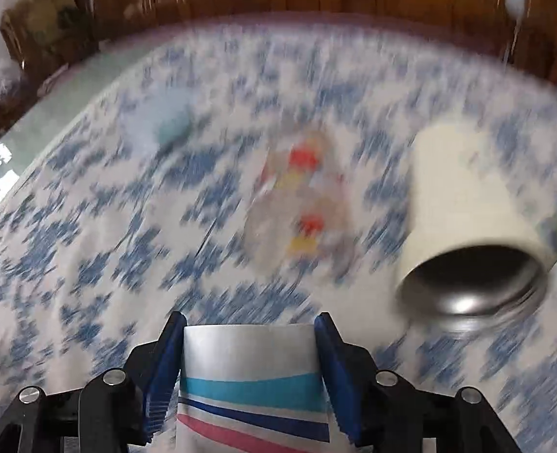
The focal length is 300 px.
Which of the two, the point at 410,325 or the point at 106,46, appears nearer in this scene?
the point at 410,325

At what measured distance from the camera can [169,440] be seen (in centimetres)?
13.7

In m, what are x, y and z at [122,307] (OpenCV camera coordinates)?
(-0.115, 0.059, 0.195)

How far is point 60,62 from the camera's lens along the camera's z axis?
1.184 meters

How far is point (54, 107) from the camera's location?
0.524 m

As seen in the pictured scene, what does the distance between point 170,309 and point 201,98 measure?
302mm

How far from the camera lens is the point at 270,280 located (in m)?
0.201

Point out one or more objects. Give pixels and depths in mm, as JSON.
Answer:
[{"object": "white paper cup", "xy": [254, 433], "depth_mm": 75}]

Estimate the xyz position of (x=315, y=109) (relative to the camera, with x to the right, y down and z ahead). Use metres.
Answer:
(0.044, -0.135, 0.328)

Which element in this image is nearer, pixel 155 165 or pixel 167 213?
pixel 167 213

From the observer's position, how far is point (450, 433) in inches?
2.17

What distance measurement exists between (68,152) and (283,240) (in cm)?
35.3

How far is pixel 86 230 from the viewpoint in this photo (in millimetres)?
247

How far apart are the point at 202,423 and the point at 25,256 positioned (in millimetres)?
295

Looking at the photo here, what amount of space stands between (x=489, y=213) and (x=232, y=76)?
40.4cm

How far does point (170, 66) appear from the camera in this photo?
0.490m

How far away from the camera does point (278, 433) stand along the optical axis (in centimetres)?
7.6

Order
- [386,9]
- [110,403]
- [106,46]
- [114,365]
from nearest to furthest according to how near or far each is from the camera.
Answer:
[110,403] → [114,365] → [386,9] → [106,46]
